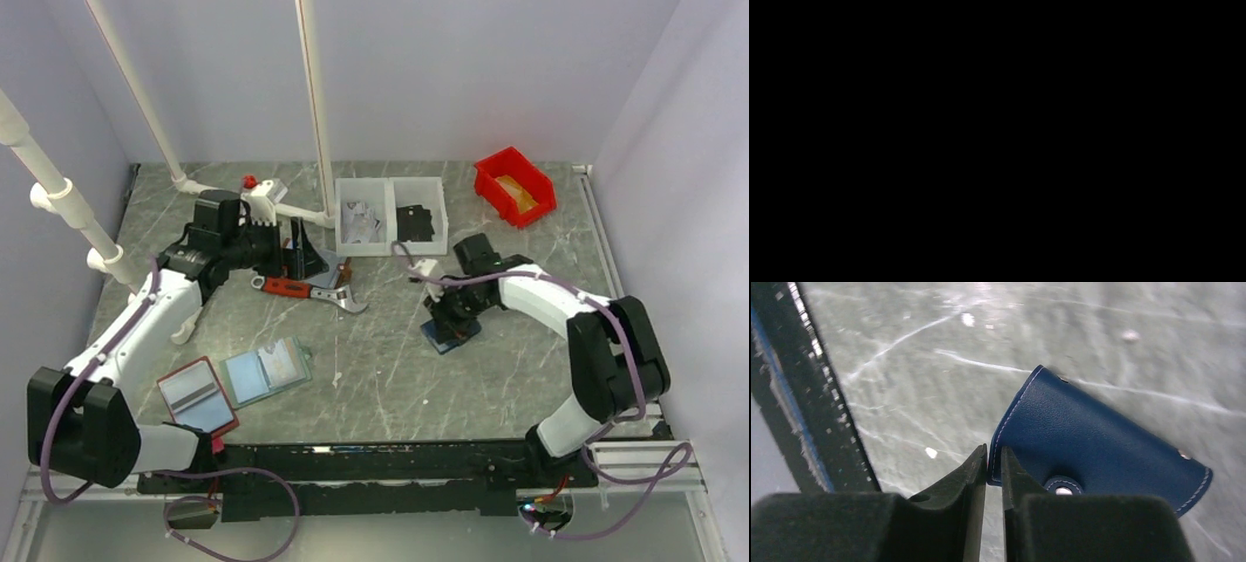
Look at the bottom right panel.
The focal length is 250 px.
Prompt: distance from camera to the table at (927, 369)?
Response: 18.2 centimetres

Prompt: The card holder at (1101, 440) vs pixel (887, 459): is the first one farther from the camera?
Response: no

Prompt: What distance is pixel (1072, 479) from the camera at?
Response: 15.2 centimetres

